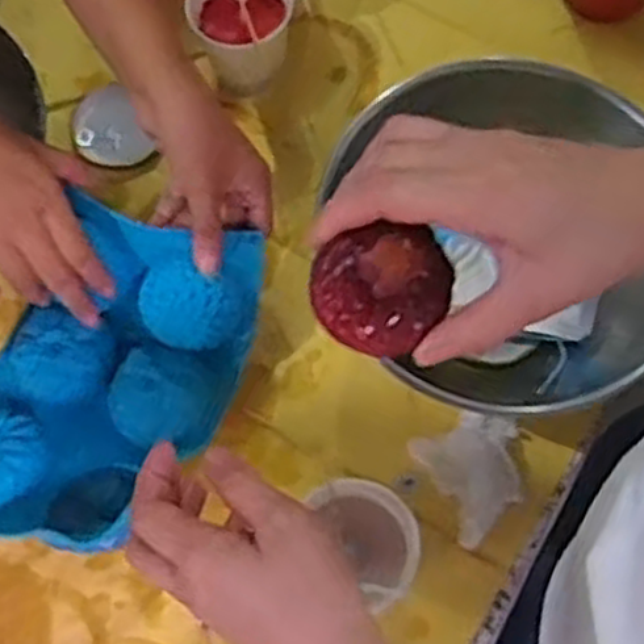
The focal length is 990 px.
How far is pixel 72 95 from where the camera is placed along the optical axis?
758mm

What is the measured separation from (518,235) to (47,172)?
31.5cm

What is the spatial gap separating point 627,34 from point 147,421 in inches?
18.11

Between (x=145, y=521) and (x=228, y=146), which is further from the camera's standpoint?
(x=228, y=146)

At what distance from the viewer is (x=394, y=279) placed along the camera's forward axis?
0.43 meters

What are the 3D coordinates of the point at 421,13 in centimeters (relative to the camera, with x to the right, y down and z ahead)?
(7.7, -23.9, 74.9)

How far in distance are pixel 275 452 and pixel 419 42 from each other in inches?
12.89

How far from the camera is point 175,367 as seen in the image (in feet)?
2.09

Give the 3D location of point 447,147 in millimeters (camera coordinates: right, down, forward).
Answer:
(53, -74, 415)

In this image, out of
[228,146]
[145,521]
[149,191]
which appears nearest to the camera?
[145,521]

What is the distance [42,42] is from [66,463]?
324 millimetres

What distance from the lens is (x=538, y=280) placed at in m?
0.41

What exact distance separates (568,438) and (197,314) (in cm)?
25.2

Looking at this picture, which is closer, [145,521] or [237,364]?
[145,521]

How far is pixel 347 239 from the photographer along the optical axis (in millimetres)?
430

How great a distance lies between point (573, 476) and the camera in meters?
0.64

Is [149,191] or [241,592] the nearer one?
[241,592]

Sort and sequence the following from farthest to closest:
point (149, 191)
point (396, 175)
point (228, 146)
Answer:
point (149, 191) → point (228, 146) → point (396, 175)

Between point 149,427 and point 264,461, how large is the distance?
0.08 metres

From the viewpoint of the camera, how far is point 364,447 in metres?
0.67

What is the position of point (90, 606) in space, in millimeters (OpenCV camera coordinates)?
(-144, 176, 636)

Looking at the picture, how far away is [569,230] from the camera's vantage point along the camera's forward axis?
1.295ft

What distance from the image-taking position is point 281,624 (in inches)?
16.95
